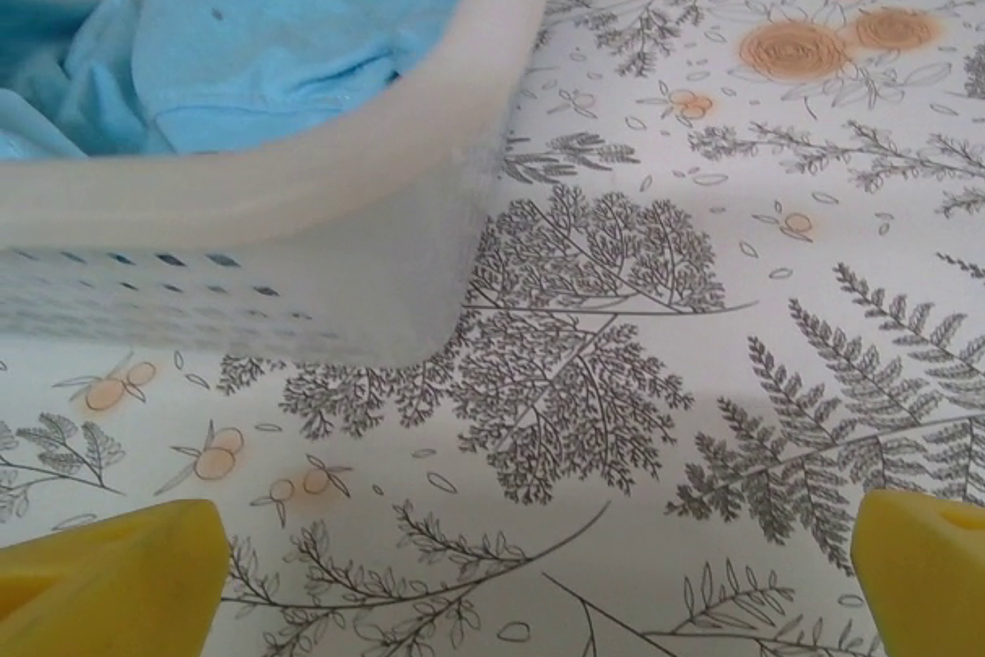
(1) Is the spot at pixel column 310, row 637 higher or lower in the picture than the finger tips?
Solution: The spot at pixel column 310, row 637 is lower in the picture.
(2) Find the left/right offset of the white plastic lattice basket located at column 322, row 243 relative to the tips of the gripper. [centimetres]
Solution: Just about 3.5 cm to the left.
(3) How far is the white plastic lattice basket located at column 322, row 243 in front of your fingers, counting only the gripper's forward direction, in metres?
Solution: Around 0.028 m to go.
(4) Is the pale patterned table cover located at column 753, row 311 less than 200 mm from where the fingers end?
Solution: yes
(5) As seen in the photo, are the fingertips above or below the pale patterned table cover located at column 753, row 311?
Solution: In the photo, the fingertips are below the pale patterned table cover located at column 753, row 311.
